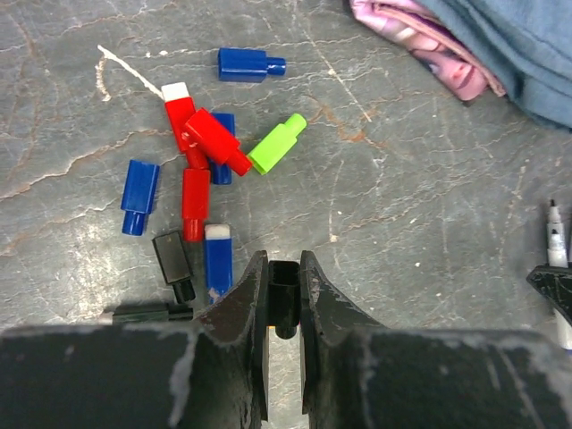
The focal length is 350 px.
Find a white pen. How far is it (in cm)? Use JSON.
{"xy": [557, 248], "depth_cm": 24.9}
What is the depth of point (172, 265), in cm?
15.7
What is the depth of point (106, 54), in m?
0.159
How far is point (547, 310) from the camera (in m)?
0.253
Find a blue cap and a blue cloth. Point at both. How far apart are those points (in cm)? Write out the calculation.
Blue cap: at (138, 192), depth ≈ 15.3 cm
Blue cloth: at (521, 37), depth ≈ 19.1 cm
Gap in the image plane ≈ 21.4 cm
Depth gap = 19.1 - 15.3 = 3.8 cm
Distance = √(gap in the image plane² + depth gap²) = √(21.4² + 3.8²) = 21.7 cm
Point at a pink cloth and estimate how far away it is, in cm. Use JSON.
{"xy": [402, 21], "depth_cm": 19.3}
